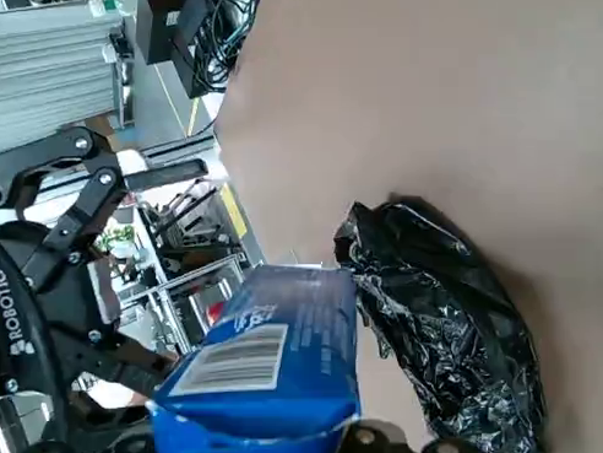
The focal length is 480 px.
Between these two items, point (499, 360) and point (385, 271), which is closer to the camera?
point (499, 360)

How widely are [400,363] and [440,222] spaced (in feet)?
0.901

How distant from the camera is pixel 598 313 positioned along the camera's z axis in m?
0.451

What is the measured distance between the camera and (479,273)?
54.7 cm

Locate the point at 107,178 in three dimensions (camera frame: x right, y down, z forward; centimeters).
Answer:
(-9.0, -2.2, 21.9)

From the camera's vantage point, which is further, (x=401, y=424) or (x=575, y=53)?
(x=401, y=424)

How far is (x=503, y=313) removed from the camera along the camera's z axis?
526 mm

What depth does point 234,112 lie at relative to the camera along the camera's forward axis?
3.640 feet

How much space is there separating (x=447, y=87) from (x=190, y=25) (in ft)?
2.270

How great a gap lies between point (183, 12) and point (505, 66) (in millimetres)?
794

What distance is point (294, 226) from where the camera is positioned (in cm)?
103.5

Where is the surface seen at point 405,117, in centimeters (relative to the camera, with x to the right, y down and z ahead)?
(13.0, -13.7, 59.7)

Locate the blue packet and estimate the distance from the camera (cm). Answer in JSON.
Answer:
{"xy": [266, 371], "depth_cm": 11.0}

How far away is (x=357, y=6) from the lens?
23.64 inches

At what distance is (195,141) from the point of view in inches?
50.19

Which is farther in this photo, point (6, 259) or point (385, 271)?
point (385, 271)

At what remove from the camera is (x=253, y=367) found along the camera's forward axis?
112mm

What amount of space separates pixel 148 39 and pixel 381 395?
950 mm
